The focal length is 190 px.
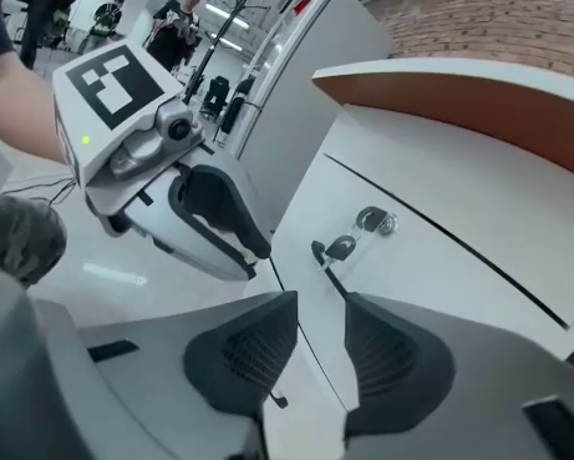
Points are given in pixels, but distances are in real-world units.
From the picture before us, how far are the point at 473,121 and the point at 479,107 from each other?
21mm

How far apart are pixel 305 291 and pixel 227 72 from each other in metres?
8.156

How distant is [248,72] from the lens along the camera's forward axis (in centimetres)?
161.8

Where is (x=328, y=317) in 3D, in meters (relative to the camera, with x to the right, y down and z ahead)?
(0.044, 0.101, 0.207)

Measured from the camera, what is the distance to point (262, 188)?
111.6cm

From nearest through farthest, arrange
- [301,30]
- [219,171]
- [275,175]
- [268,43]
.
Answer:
[219,171]
[301,30]
[275,175]
[268,43]

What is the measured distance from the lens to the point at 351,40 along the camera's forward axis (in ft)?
2.233

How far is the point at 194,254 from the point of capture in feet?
0.382

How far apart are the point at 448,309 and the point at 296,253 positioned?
19.8 cm

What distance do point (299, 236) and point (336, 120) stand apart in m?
0.184

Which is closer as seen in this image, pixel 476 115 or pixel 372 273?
pixel 476 115

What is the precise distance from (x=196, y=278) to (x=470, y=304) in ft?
2.765

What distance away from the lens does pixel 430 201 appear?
12.6cm

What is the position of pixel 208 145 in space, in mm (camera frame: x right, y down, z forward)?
(-75, -76, 162)

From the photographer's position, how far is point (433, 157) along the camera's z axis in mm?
121

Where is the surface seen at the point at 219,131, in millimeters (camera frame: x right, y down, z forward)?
(-748, -1012, 1829)

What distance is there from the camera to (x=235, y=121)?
3.801 ft

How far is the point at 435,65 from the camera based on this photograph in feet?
0.209

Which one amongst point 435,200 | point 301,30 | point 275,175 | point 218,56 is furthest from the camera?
point 218,56

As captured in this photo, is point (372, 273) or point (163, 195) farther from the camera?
point (372, 273)

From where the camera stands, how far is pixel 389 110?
16.4cm

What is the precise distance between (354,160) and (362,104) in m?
0.079

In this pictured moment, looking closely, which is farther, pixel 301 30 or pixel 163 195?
pixel 301 30
